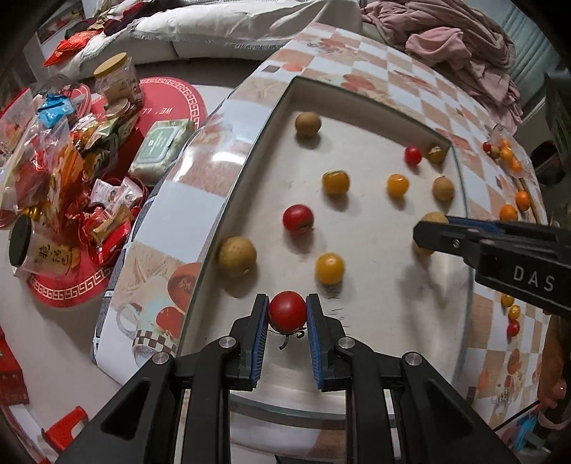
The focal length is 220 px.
**Question:** So how far away from us is pixel (251, 101) in this picture?
A) 32.2 cm
B) 21.5 cm
**Answer:** B) 21.5 cm

**Question:** Does the camera see pixel (139, 174) from a shorter distance than pixel (451, 333)?
A) Yes
B) No
**Answer:** B) No

**Question:** Give me the depth of pixel (178, 380).
A) 10.8 cm
B) 2.0 cm
C) 3.5 cm
D) 6.2 cm
**Answer:** D) 6.2 cm

**Question:** Distance of pixel (255, 354) from the lens?
A) 15.1 cm
B) 7.4 cm
**Answer:** B) 7.4 cm

**Question:** Say how far pixel (251, 101) is from pixel (139, 174).
A) 25.5 cm
B) 7.0 cm
C) 13.4 cm
D) 48.6 cm
**Answer:** A) 25.5 cm

**Question:** Is pixel (363, 215) at less than 40 cm from the camera?
A) Yes
B) No
**Answer:** A) Yes

**Question:** what depth is pixel (129, 390) at
A) 2.1 cm
B) 4.5 cm
**Answer:** B) 4.5 cm

